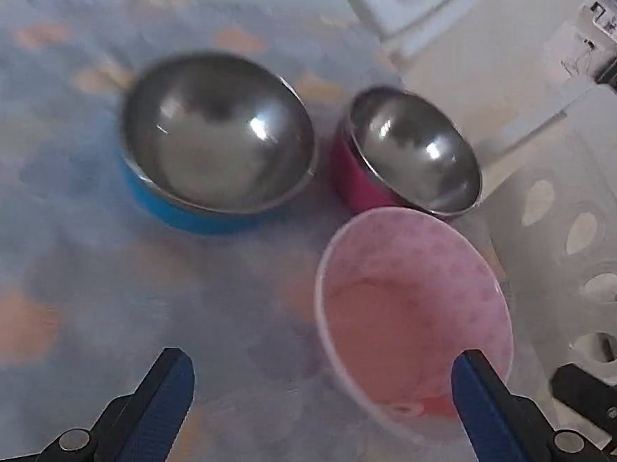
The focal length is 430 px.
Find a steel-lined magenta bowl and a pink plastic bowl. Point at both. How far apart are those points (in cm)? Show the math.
Steel-lined magenta bowl: pixel (410, 147), depth ≈ 33.1 cm
Pink plastic bowl: pixel (406, 294), depth ≈ 30.2 cm
Difference across the image ≈ 11.4 cm
Depth difference = 33.1 - 30.2 = 2.9 cm
Straight-line distance = sqrt(difference across the image^2 + depth difference^2) = sqrt(11.4^2 + 2.9^2) = 11.8 cm
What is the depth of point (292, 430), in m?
0.231
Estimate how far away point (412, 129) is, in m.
0.329
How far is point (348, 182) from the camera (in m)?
0.291
